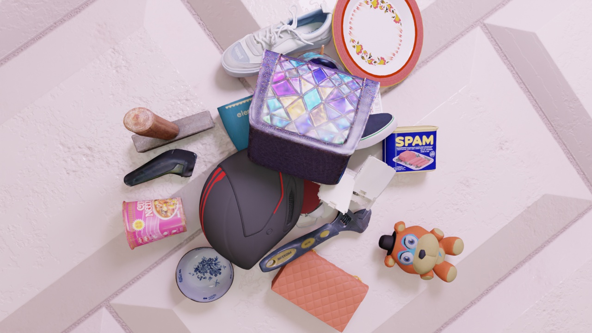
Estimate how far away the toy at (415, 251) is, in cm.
89.7
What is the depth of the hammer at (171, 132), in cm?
72.4
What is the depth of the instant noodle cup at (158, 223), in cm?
83.3
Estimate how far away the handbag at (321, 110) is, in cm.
73.3
